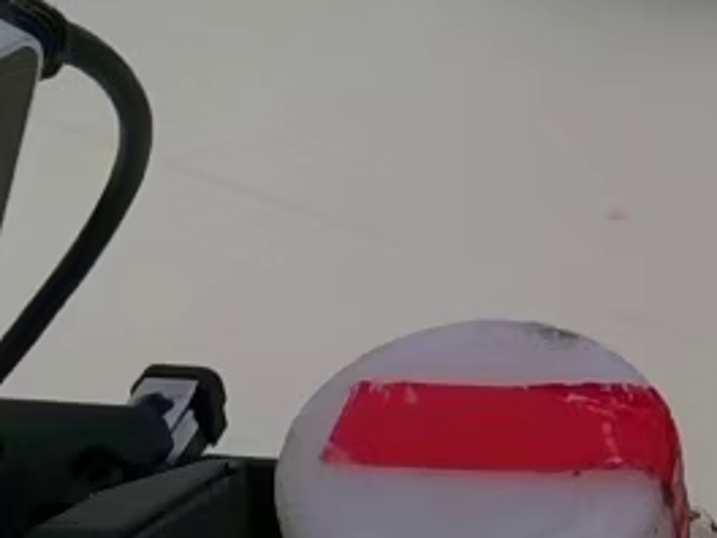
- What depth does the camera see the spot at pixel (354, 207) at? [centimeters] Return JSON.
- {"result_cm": 45.1}
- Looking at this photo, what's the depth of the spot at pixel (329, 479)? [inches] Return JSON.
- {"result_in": 3.8}
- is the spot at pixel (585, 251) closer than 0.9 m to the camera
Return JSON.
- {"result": true}
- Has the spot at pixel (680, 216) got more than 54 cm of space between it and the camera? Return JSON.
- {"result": false}
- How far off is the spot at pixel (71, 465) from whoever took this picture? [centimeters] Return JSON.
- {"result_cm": 13.1}
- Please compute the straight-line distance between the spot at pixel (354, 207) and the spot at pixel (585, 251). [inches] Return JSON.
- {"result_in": 4.0}
